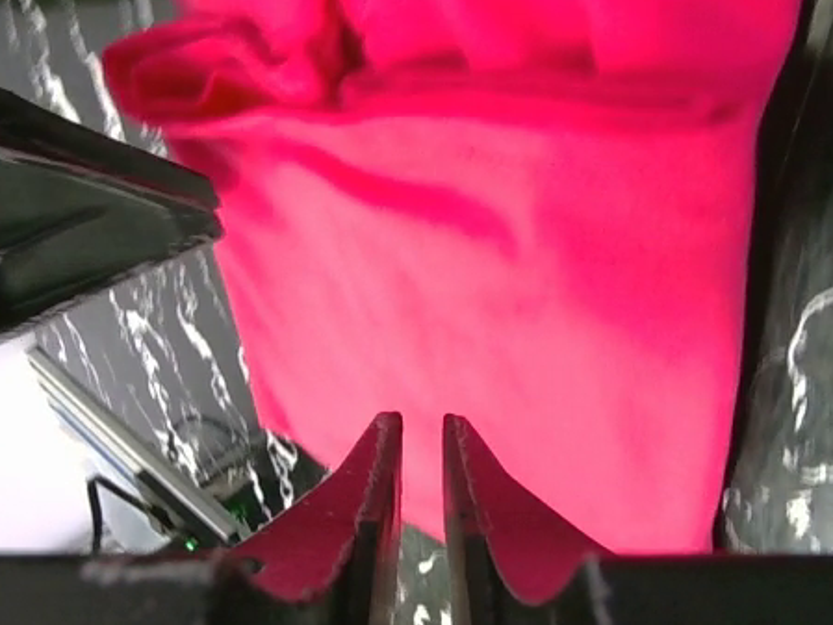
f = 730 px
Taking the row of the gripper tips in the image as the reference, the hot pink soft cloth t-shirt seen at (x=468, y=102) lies above it.
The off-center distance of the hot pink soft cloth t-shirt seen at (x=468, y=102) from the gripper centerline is 1.1 centimeters right.
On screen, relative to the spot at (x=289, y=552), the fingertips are higher.
